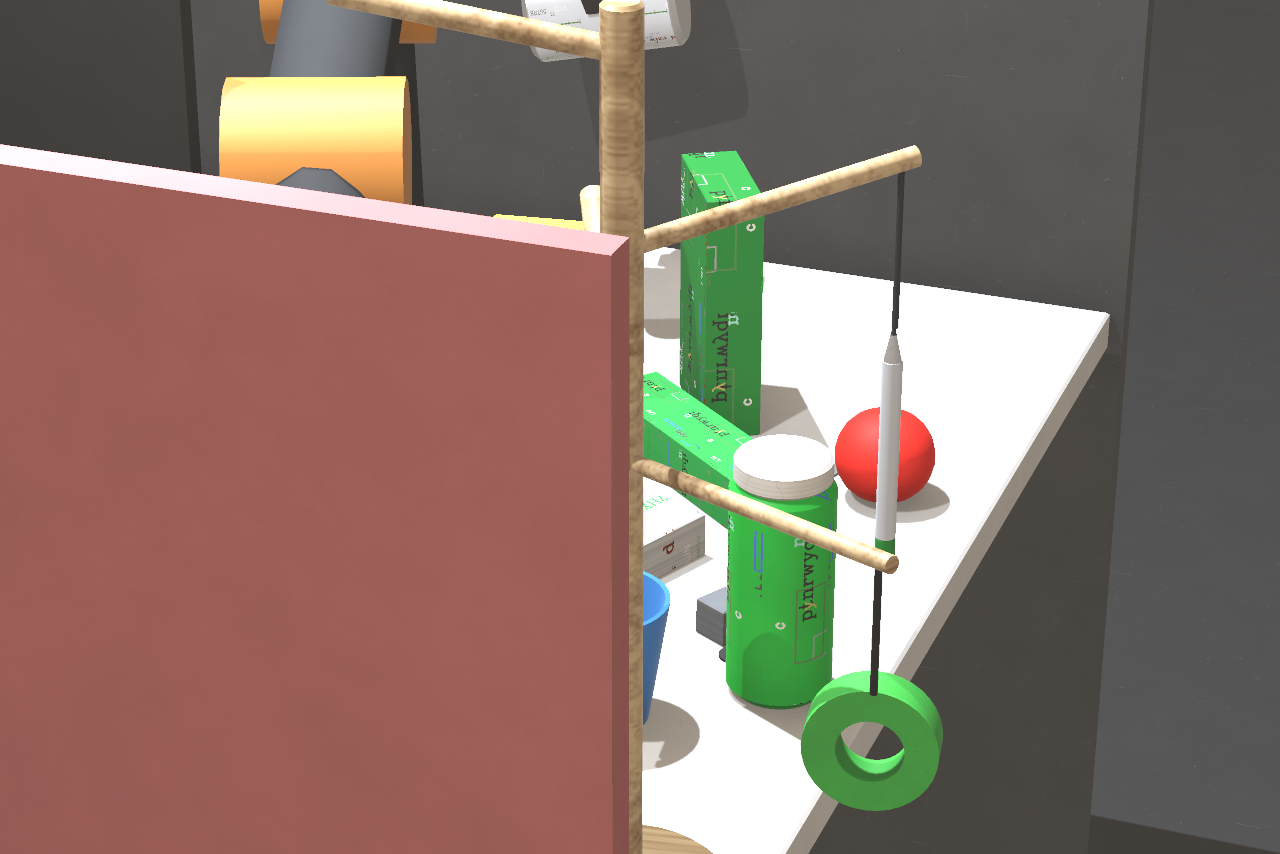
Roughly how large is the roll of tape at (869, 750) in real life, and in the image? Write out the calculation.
Real span ~ 6.7 cm
Edges: (858, 808), (885, 672)
Span in pixels = sqrt((885 - 858)**2 + (808 - 672)**2) = 139 px
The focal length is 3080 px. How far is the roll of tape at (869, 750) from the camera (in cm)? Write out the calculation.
Depth = focal length * real span / span in pixels = 3080 * 6.7 / 139 = 148.5 cm
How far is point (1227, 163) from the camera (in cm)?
424.3
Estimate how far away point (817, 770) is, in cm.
141.6
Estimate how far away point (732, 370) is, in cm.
206.2
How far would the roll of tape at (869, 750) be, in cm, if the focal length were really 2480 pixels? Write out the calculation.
Depth = focal length * real span / span in pixels = 2480 * 6.7 / 139 = 119.5 cm
